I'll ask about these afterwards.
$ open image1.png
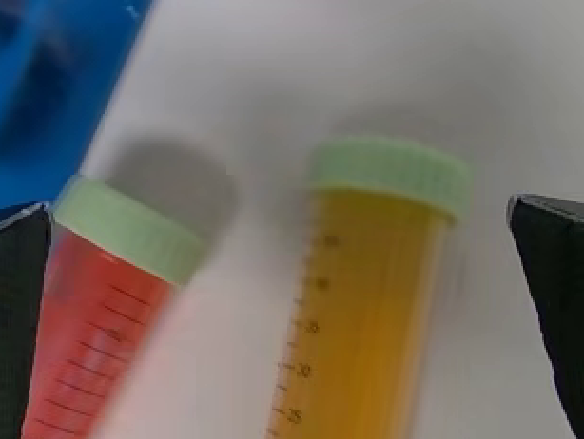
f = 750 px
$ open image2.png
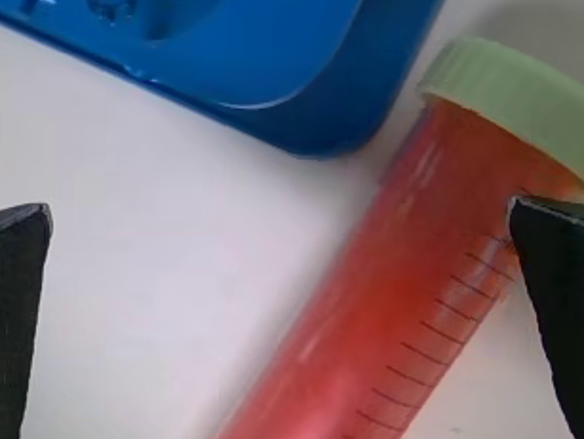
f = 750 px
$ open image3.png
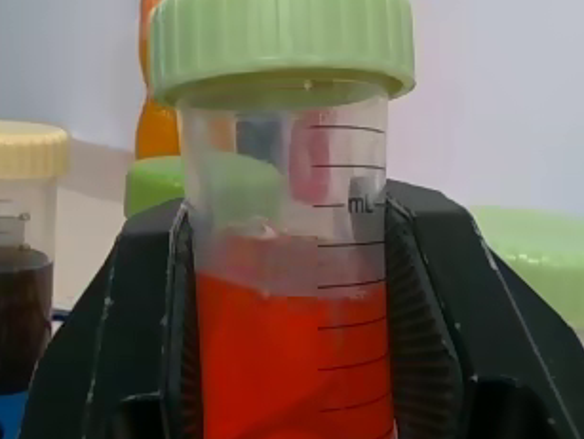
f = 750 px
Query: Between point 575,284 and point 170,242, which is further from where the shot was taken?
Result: Point 575,284.
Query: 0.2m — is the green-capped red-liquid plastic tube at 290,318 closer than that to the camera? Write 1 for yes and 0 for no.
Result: 1
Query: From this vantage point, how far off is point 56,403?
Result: About 0.064m.
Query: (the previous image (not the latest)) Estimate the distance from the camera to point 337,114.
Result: About 0.159m.
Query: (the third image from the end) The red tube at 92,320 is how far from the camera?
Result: About 0.157m.
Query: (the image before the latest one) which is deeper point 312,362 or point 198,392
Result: Point 198,392.
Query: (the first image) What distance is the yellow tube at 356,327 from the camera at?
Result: About 0.153m.
